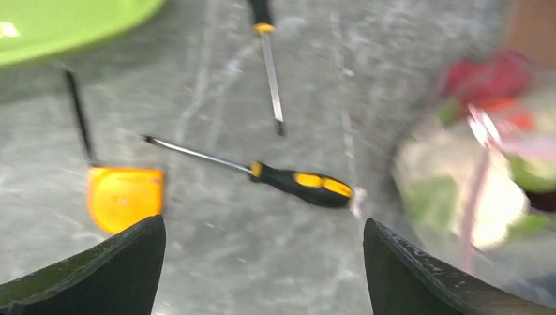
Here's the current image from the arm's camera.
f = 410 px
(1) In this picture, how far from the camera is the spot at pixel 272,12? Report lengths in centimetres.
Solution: The camera is 40.3 cm from the spot at pixel 272,12.
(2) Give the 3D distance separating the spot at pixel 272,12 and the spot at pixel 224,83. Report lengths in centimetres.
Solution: About 8.8 cm, straight-line.
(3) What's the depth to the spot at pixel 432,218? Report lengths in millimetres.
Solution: Estimated at 299 mm.
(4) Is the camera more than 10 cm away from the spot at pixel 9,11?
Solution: Yes.
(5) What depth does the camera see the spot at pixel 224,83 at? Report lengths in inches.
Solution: Roughly 15.1 in.
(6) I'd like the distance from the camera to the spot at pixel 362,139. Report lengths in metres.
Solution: Looks like 0.421 m.
